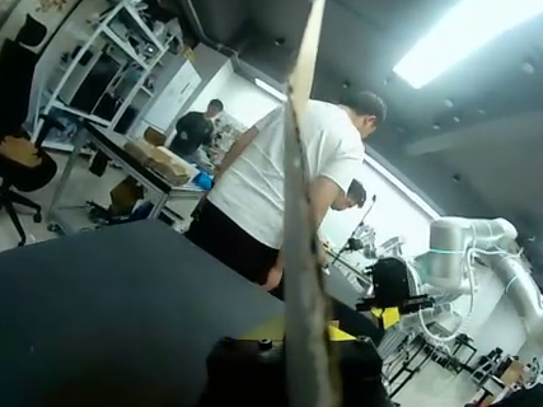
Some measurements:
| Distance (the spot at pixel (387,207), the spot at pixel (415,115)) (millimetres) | 1896 |
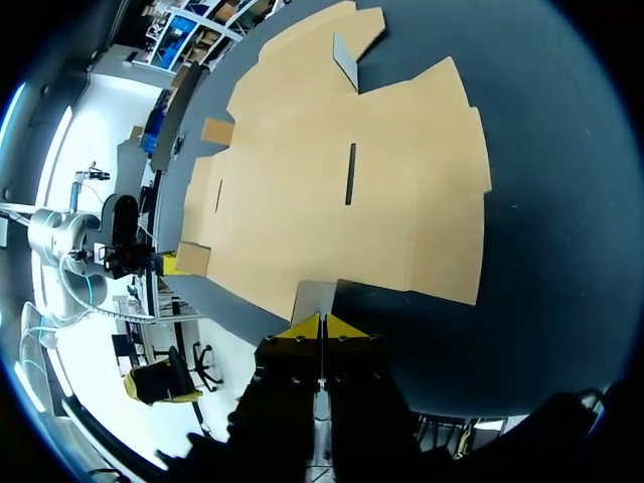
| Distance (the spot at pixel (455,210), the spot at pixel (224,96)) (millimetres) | 438 |
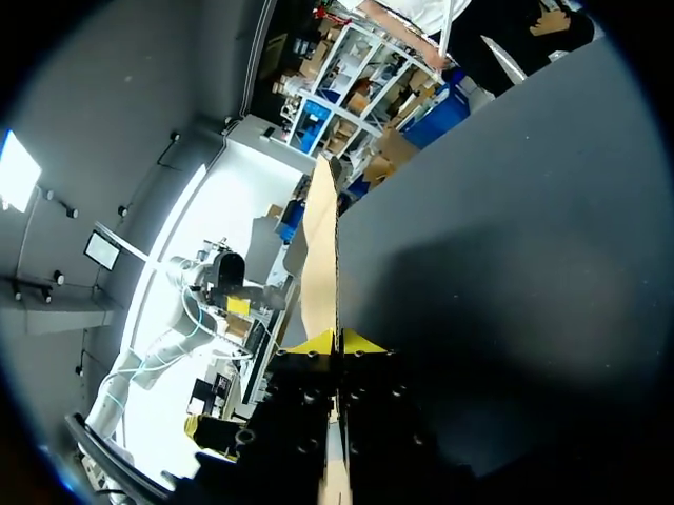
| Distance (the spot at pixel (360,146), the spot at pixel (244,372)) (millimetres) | 3276 |
